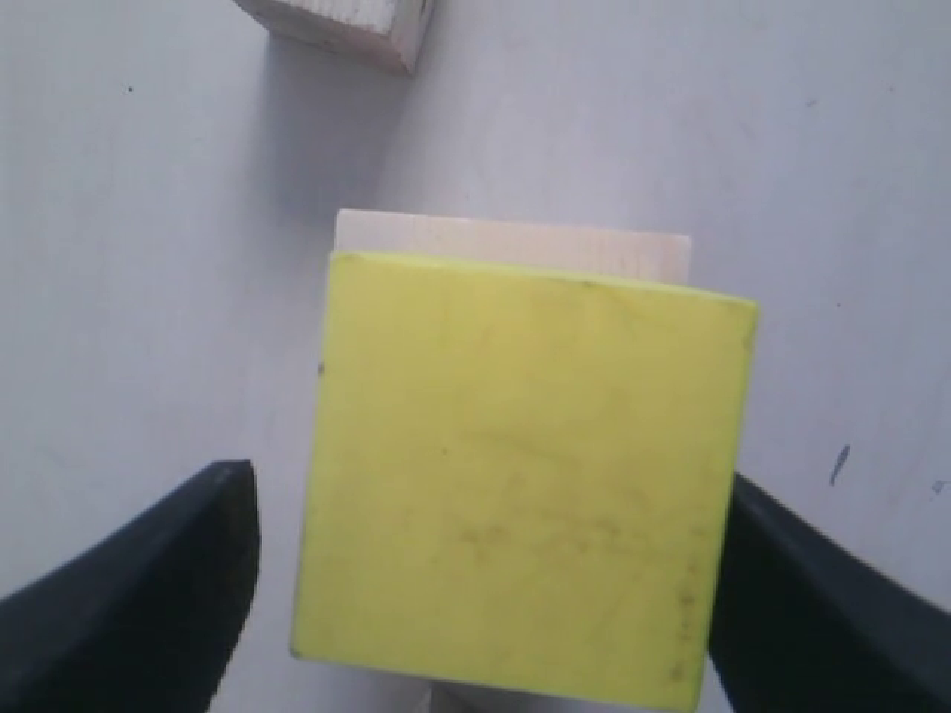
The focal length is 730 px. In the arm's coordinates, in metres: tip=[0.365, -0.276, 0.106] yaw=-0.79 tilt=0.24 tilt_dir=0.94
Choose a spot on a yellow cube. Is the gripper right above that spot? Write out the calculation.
Yellow cube: pixel (520, 476)
Where the gripper would land: (482, 518)
Gap right in the image ~ 0.006 m
Gap up in the image ~ 0.013 m
Image right, in the arm's axes = (cos(yaw), sin(yaw)) = (cos(-0.79), sin(-0.79)) = (0.704, -0.710)
Image up, in the arm's axes = (-sin(yaw), cos(yaw)) = (0.710, 0.704)
Move = gap right * image right + gap up * image up = 0.006 * (0.704, -0.710) + 0.013 * (0.710, 0.704) = (0.013, 0.005) m
Goal = tip + move = (0.365, -0.276) + (0.013, 0.005) = (0.378, -0.271) m
Length of the move = sqrt(0.013**2 + 0.005**2) = 0.014 m
Lined up (within 0.02 m)? 0.014 < 0.02, so yes
